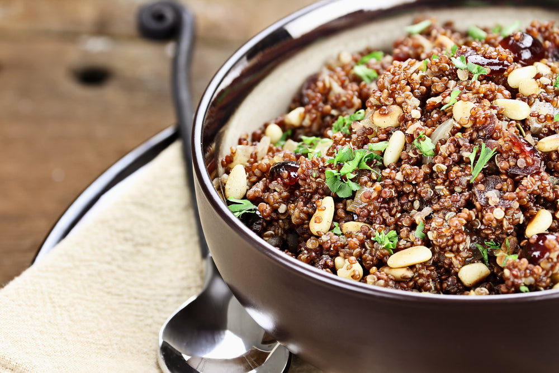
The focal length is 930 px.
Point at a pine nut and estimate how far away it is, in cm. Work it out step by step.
Pixel: (410, 256)
Opposite edges: (386, 263), (430, 251)
Size in pixels = sqrt((430 - 386)**2 + (263 - 251)**2) = 46 px
Physical size ~ 1.3 cm
Distance from the camera = focal length * physical size / size in pixels = 930 * 1.3 / 46 = 26.3 cm
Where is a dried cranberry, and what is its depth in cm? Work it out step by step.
Pixel: (489, 63)
Opposite edges: (465, 57), (507, 67)
Size in pixels = sqrt((507 - 465)**2 + (67 - 57)**2) = 43 px
Physical size ~ 1.4 cm
Distance from the camera = focal length * physical size / size in pixels = 930 * 1.4 / 43 = 30.3 cm
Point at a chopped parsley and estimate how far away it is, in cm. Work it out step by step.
Pixel: (347, 170)
Opposite edges: (331, 190), (365, 149)
Size in pixels = sqrt((365 - 331)**2 + (190 - 149)**2) = 53 px
Physical size ~ 1.7 cm
Distance from the camera = focal length * physical size / size in pixels = 930 * 1.7 / 53 = 29.8 cm
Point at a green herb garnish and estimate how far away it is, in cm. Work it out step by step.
Pixel: (469, 67)
Opposite edges: (450, 57), (488, 73)
Size in pixels = sqrt((488 - 450)**2 + (73 - 57)**2) = 41 px
Physical size ~ 1.3 cm
Distance from the camera = focal length * physical size / size in pixels = 930 * 1.3 / 41 = 29.5 cm
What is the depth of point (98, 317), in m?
0.334
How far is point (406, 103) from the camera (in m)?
0.292
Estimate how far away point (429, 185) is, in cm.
28.0
